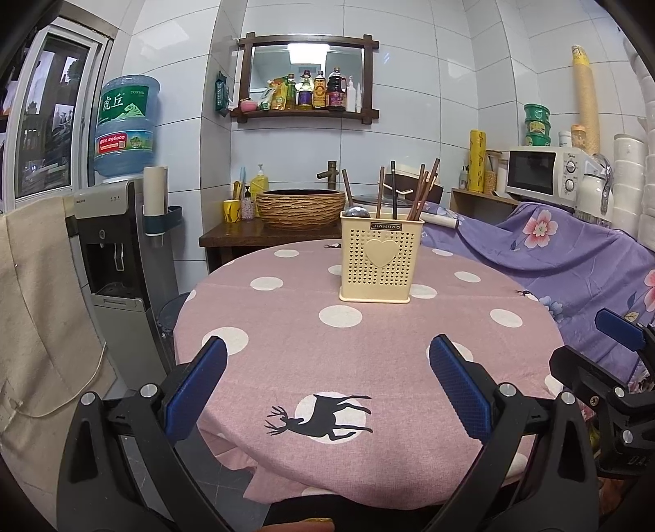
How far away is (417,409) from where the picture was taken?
0.741 ft

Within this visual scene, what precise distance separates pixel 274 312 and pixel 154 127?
36.74 inches

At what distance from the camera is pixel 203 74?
703mm

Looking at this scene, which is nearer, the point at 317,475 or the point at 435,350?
the point at 435,350

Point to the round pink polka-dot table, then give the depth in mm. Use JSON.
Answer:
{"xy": [287, 340], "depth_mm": 346}

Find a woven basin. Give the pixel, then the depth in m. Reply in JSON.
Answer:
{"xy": [301, 207], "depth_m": 0.910}

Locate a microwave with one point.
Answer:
(540, 172)

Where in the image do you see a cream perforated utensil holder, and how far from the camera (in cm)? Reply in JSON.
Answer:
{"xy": [381, 262], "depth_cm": 42.8}

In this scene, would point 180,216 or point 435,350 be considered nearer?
point 435,350

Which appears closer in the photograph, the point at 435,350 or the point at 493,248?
the point at 435,350

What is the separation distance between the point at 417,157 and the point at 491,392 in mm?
1466

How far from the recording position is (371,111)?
1.134 m

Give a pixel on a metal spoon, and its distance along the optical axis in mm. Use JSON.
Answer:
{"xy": [356, 211], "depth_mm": 412}

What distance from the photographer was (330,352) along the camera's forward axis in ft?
1.064

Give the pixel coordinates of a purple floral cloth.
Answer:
(573, 254)

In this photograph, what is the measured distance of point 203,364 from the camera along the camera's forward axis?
85mm

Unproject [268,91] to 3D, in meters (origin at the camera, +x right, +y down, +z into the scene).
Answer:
(-0.300, -0.876, 1.034)

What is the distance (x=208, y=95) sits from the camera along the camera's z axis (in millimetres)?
782

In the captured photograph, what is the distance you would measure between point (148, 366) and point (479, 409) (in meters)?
1.156

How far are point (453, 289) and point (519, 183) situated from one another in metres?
0.857

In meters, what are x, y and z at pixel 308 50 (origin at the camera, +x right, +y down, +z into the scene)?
(-0.109, -1.195, 1.032)

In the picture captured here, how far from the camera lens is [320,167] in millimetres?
1275

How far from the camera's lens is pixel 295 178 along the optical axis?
1283mm
